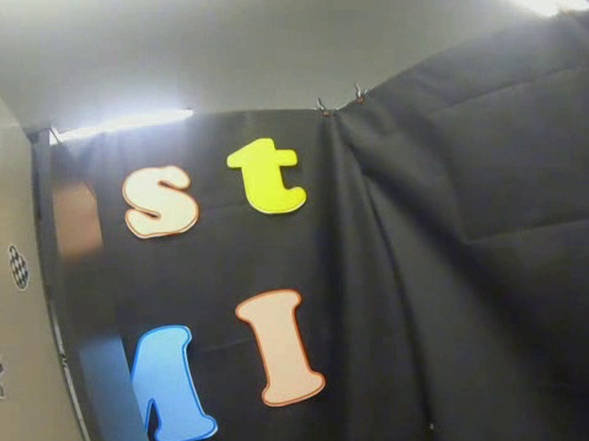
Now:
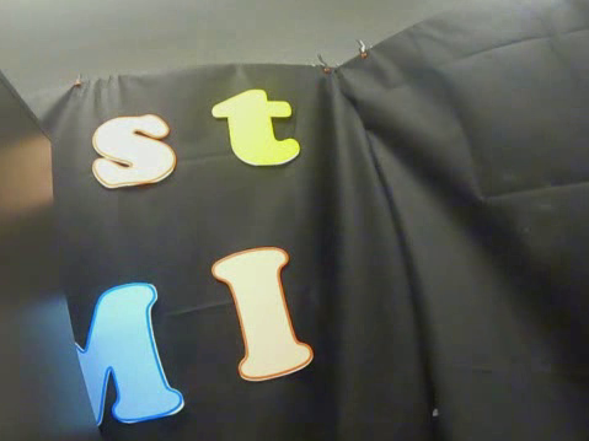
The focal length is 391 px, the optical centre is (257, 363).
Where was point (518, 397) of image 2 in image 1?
[501, 410]
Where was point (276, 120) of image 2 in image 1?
[284, 169]
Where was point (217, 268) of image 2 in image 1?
[240, 309]
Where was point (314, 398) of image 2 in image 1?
[327, 418]
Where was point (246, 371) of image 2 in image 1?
[268, 398]
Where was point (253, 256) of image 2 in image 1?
[271, 297]
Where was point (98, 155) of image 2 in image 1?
[129, 206]
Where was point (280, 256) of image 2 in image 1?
[294, 296]
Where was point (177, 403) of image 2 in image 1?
[211, 427]
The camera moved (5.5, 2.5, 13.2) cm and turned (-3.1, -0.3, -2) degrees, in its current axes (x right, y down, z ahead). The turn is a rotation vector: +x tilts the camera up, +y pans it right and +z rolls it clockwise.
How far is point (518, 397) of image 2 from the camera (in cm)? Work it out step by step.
Match in image 1: (501, 410)
Lens distortion: too large to triangulate
Depth ≈ 60.8 cm
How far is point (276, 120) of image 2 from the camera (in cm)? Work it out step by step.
Match in image 1: (284, 169)
Lens distortion: too large to triangulate
Depth ≈ 82.3 cm
